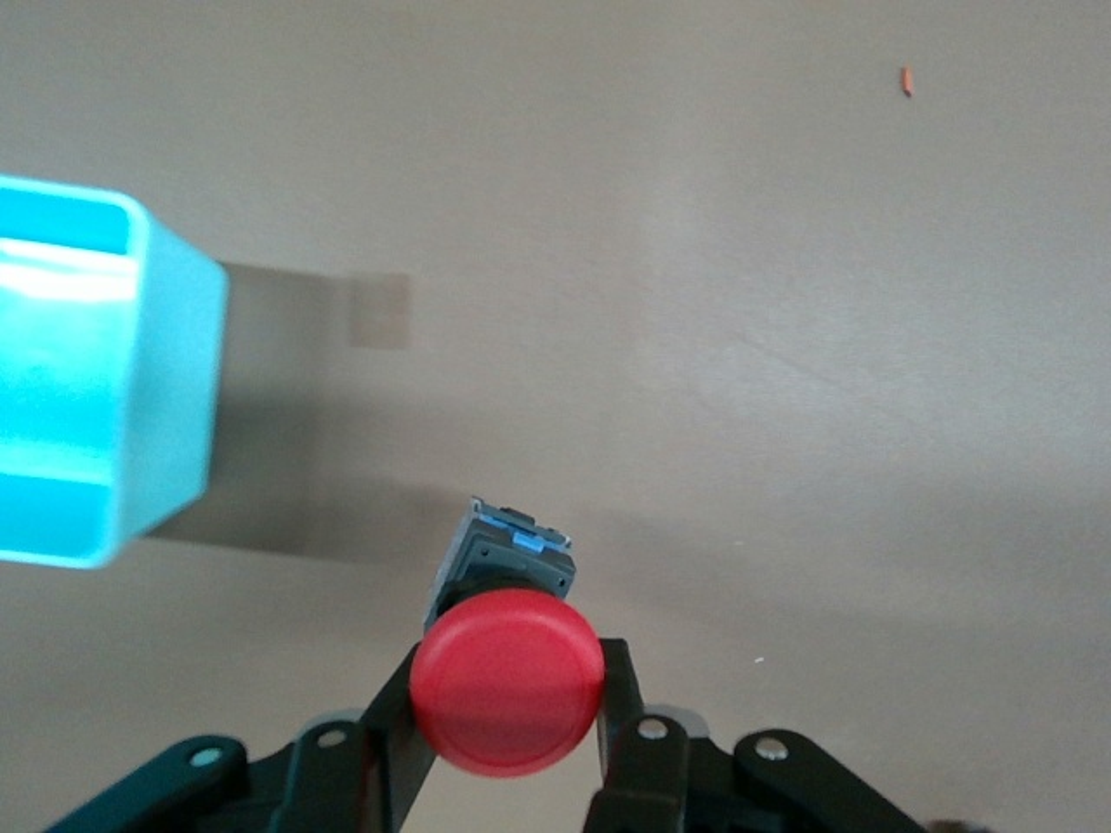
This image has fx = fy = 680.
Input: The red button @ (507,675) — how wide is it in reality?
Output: 0.038 m
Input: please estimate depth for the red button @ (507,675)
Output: 0.133 m
